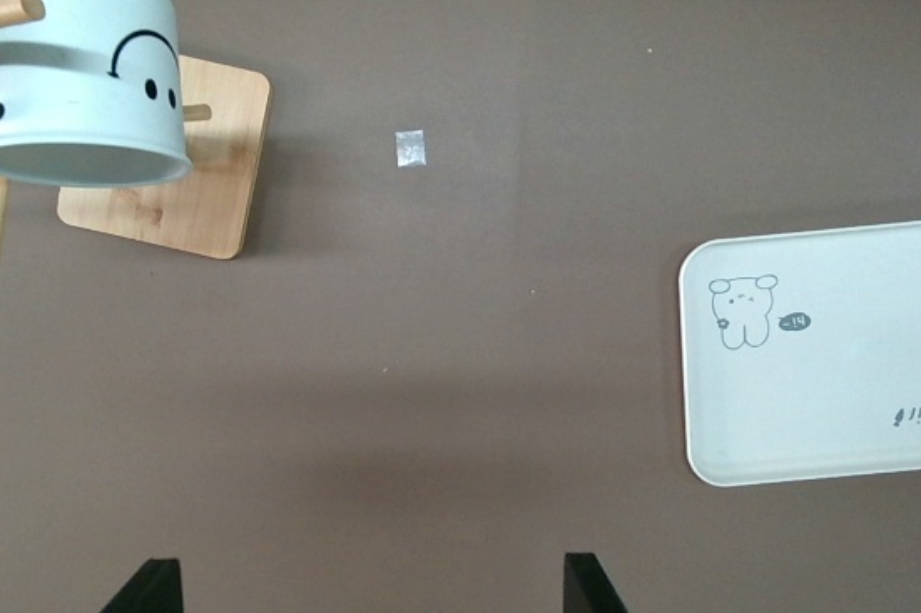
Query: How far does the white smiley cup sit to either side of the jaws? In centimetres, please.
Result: Left: 13.4 cm.
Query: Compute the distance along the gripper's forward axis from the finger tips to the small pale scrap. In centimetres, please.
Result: About 40.7 cm.
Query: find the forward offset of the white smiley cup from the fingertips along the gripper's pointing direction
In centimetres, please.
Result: About 11.7 cm.
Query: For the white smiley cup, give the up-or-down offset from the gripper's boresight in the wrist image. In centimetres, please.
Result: Up: 14.6 cm.
